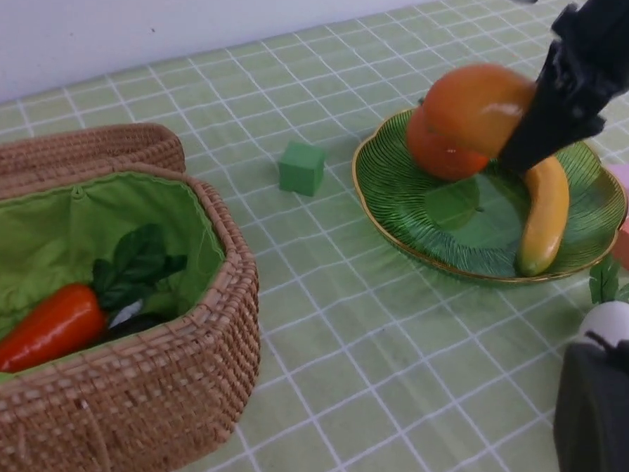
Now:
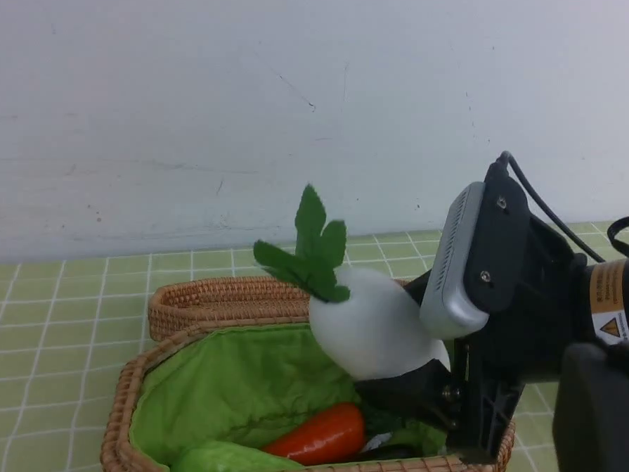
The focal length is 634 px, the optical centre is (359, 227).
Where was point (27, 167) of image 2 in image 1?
out of view
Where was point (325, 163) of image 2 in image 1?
out of view
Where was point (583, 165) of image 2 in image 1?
out of view
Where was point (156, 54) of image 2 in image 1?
out of view
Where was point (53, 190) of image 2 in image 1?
out of view
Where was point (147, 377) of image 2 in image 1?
out of view
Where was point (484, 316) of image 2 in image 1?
moved
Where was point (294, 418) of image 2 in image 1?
[13, 316]
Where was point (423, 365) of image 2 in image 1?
moved
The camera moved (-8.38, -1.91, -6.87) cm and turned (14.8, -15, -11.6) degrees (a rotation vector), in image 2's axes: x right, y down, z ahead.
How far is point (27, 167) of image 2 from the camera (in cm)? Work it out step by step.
Same point in image 1: out of view, so can't triangulate
Depth by eye ≈ 68.9 cm
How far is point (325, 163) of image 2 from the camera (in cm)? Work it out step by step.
Same point in image 1: out of view, so can't triangulate
Depth by eye ≈ 78.4 cm
